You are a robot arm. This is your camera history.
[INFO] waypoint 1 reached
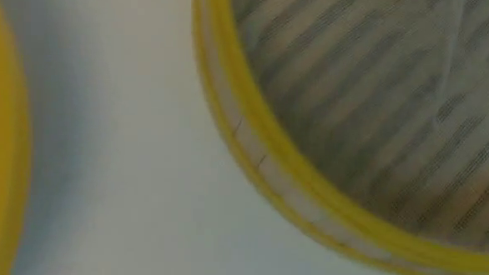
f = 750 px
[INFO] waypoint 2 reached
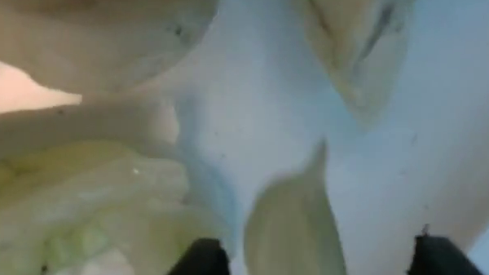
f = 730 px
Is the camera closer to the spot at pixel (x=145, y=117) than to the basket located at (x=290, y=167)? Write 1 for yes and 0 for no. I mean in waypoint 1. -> 0
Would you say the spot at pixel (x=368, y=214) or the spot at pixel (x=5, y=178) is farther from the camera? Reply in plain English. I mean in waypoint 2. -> The spot at pixel (x=368, y=214), it's more distant.
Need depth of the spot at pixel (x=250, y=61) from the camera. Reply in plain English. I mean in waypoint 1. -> Its depth is about 340 millimetres.
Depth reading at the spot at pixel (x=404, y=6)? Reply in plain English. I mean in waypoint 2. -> The spot at pixel (x=404, y=6) sits about 148 millimetres away.
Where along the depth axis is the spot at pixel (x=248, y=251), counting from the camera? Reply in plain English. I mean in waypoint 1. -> 354 millimetres from the camera.
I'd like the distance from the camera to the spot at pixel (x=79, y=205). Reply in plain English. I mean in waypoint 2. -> Around 150 millimetres.
